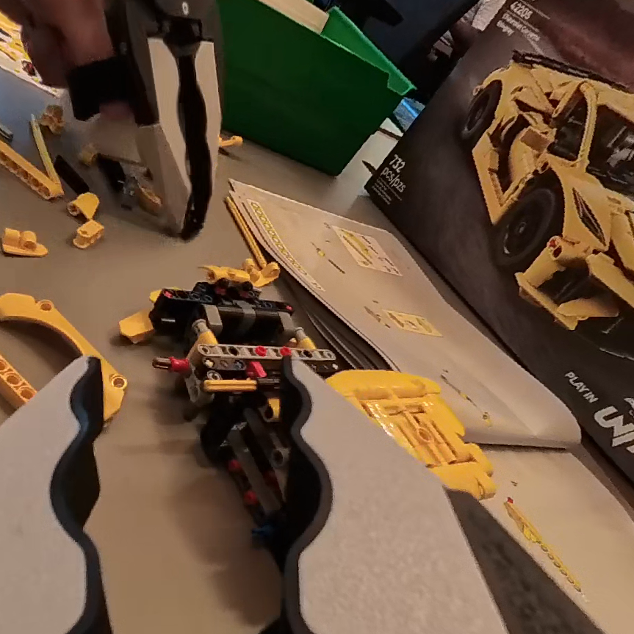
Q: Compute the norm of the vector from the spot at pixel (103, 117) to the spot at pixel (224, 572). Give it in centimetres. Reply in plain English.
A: Somewhere around 27.6 cm.
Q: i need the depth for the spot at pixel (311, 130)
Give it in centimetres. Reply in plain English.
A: It's roughly 60.9 cm from the lens.
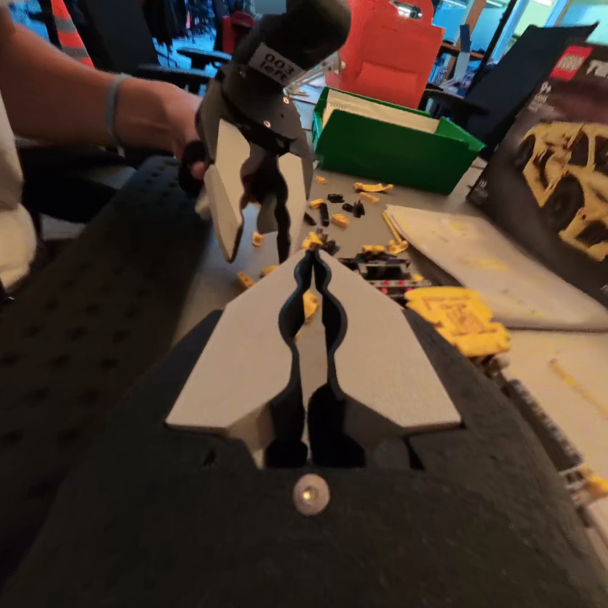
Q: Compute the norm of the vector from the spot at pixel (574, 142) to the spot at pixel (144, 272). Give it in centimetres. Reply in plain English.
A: Somewhere around 57.3 cm.
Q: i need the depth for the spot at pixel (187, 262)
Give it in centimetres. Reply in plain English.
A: It's roughly 27.2 cm from the lens.
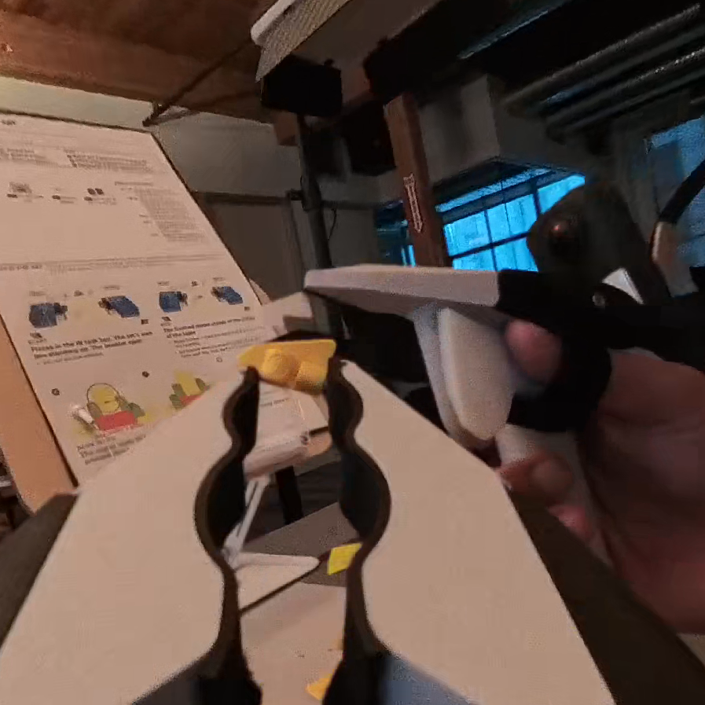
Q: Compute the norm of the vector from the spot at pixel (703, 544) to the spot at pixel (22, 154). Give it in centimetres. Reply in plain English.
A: Somewhere around 68.0 cm.
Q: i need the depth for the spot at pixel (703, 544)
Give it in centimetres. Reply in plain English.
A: It's roughly 23.2 cm from the lens.
